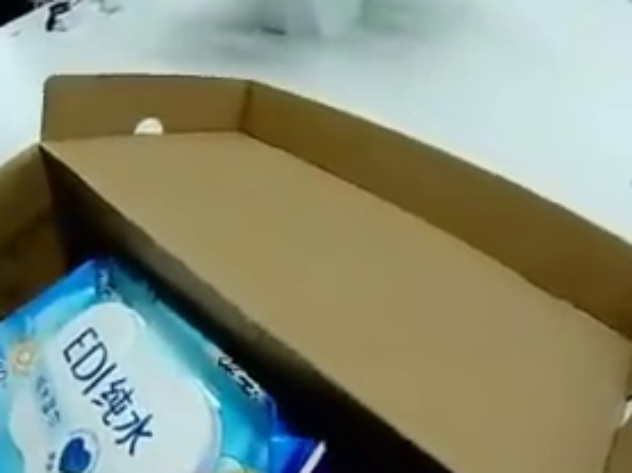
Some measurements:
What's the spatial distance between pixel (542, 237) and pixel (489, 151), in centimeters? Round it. Straight line: 13 cm.
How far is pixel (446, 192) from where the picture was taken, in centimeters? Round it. Looks like 25 cm.
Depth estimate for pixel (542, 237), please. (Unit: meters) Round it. I'd say 0.22 m.
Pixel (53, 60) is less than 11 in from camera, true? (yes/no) no
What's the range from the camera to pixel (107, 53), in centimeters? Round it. Roughly 63 cm.
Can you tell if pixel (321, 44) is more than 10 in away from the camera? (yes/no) yes
